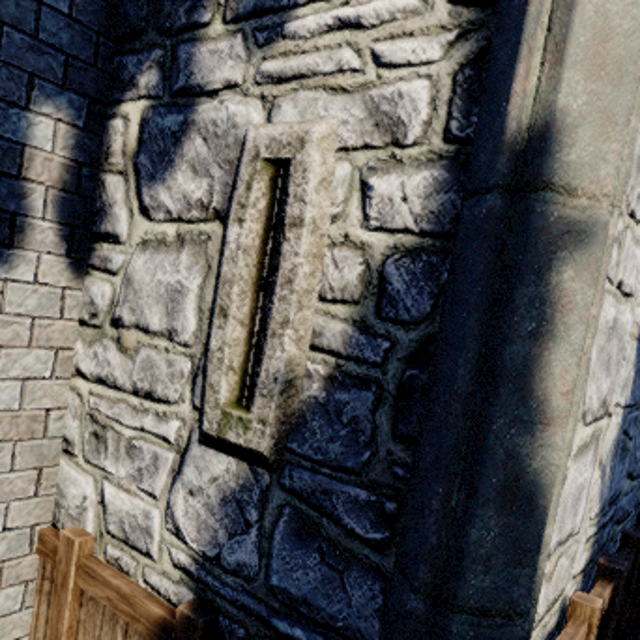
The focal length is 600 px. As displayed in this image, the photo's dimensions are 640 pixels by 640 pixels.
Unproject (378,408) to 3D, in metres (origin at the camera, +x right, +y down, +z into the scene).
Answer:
(0.22, 0.36, 2.40)

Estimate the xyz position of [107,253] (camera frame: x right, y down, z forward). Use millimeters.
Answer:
(-1261, -386, 3437)

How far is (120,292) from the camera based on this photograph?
334cm

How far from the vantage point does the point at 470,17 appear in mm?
2332

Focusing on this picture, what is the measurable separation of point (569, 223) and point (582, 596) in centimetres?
296

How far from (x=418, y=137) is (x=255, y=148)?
2.57ft

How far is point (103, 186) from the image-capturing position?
3.50 metres

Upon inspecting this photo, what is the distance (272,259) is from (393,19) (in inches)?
42.4

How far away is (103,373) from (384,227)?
1905 millimetres

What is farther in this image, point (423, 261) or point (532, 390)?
point (423, 261)

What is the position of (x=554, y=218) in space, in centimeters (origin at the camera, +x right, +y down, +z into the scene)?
(70, -30, 192)

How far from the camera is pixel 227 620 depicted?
8.98ft

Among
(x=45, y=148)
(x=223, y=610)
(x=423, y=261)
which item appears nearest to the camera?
(x=423, y=261)

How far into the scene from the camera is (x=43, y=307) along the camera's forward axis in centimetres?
334

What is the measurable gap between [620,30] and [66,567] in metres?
3.53

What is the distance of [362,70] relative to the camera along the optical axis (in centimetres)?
257

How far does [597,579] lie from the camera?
15.0 feet

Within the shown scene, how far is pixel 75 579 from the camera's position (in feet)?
10.6

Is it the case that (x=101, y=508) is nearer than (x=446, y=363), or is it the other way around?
(x=446, y=363)

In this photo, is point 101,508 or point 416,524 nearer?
point 416,524

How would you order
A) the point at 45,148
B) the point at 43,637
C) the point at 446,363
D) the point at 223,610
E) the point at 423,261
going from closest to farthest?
the point at 446,363 < the point at 423,261 < the point at 223,610 < the point at 45,148 < the point at 43,637

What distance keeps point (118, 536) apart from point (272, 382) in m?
1.43

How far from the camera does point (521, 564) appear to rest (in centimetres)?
196
